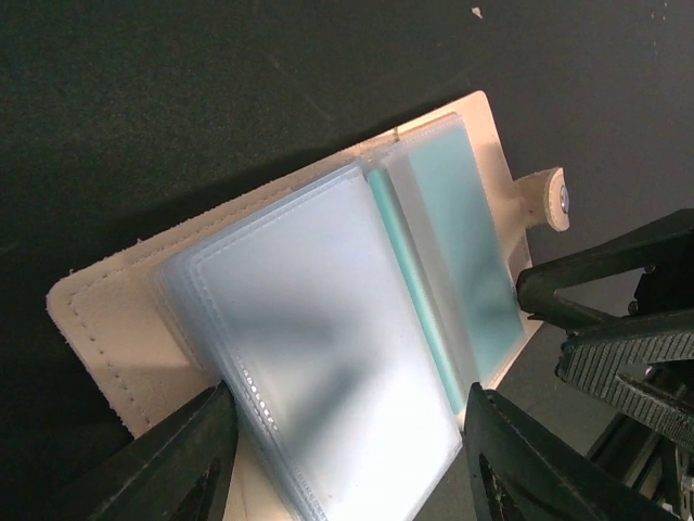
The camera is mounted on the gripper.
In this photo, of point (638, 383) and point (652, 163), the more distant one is point (652, 163).
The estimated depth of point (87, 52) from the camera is 8 cm.
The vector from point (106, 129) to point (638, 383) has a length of 16 cm.
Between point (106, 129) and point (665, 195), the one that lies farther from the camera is point (665, 195).
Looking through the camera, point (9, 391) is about 7 cm away.
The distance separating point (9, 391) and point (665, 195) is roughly 41 cm.
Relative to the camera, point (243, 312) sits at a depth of 9 cm.
